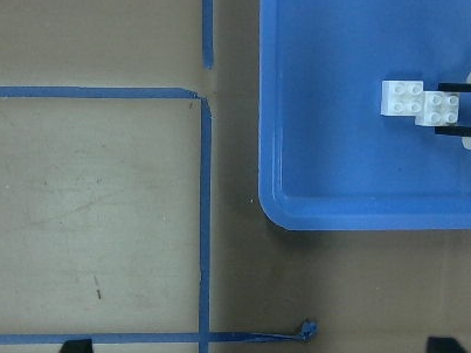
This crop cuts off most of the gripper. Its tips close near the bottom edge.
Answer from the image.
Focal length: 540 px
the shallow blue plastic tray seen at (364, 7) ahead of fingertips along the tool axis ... 363 mm
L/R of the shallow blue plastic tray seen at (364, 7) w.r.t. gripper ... right
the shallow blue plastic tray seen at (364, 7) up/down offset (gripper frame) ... up 149 mm
